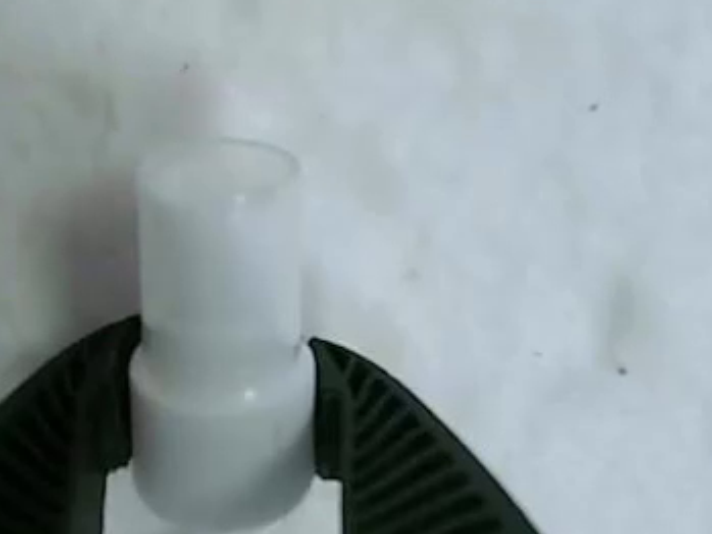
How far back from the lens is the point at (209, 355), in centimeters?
Roughly 11.5 cm.

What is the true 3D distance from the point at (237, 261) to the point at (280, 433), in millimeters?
approx 25 mm

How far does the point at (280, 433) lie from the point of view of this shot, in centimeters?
12.0 cm, roughly.

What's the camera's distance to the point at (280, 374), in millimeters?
The point at (280, 374) sits about 120 mm away.

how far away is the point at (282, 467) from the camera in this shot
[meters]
0.122 m or so.

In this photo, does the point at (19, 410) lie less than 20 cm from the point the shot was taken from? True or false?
true

